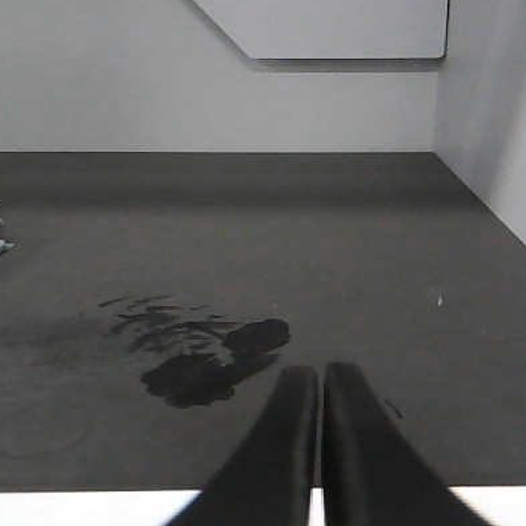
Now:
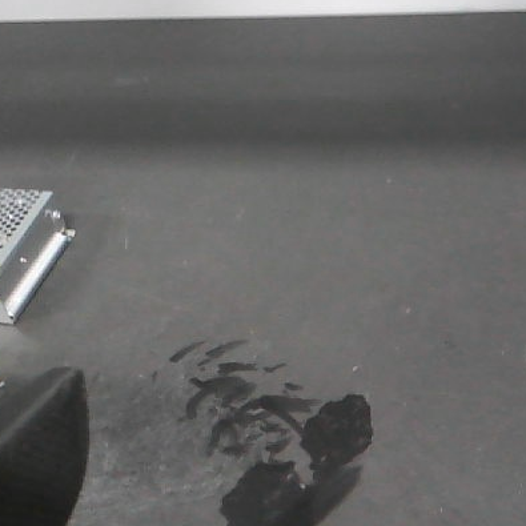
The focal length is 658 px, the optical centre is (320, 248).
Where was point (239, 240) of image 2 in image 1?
[170, 248]
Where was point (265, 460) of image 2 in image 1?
[187, 353]
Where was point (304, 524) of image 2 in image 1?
[222, 384]
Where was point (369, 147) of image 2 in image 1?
[290, 207]
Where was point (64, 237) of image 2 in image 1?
[3, 243]
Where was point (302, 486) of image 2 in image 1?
[222, 365]
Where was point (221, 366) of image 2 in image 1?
[148, 308]
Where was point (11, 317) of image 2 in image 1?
out of view
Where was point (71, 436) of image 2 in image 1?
on the gripper
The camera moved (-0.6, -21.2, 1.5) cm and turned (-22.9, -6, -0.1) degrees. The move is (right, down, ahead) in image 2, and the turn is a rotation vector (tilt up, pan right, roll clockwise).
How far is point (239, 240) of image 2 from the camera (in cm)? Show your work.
Same point in image 1: (170, 248)
Lens distortion: small
Corrected for the turn = (170, 248) rotated by (22.9, 6, 0.1) degrees = (233, -28)
Shift in y = -28 − 240 = -268 px
Pixels from centre = -28 − 248 = -276 px
Depth = (focal length × move down − pixels from centre × move ahead) ÷ shift = (658 × (-21.2) − (-276) × 1.5) ÷ (-268) = (-13949.6 − (-414)) ÷ (-268) = -13535.6 ÷ (-268) = 50.5 cm
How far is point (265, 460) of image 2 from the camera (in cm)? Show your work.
Same point in image 1: (187, 353)
Lens distortion: small
Corrected for the turn = (187, 353) rotated by (22.9, 6, 0.1) degrees = (257, 86)
Shift in y = 86 − 460 = -374 px
Pixels from centre = 86 − 248 = -162 px
Depth = (focal length × move down − pixels from centre × move ahead) ÷ shift = (658 × (-21.2) − (-162) × 1.5) ÷ (-374) = (-13949.6 − (-243)) ÷ (-374) = -13706.6 ÷ (-374) = 36.6 cm
